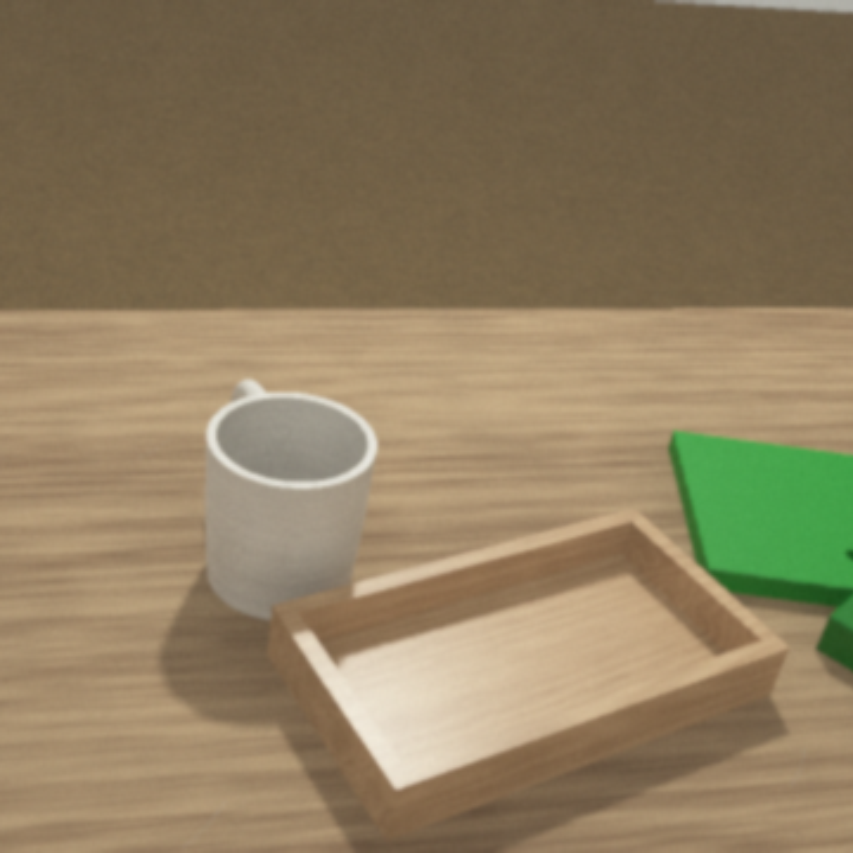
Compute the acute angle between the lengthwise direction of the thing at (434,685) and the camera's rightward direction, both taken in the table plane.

31°.

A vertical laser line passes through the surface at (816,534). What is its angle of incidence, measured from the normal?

0°.

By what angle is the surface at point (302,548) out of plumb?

2°.

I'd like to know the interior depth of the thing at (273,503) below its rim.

6.6 centimetres.

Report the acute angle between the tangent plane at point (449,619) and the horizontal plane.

1°.

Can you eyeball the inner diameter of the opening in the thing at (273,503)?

6.3 centimetres.

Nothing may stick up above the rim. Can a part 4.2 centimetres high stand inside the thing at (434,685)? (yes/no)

No.

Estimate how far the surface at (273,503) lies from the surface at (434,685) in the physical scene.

9.6 centimetres.

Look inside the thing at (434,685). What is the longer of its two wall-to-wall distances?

17.0 centimetres.

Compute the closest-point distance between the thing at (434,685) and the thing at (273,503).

1.2 centimetres.

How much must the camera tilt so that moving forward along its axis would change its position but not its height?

32°.

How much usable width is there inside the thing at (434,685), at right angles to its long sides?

8.4 centimetres.

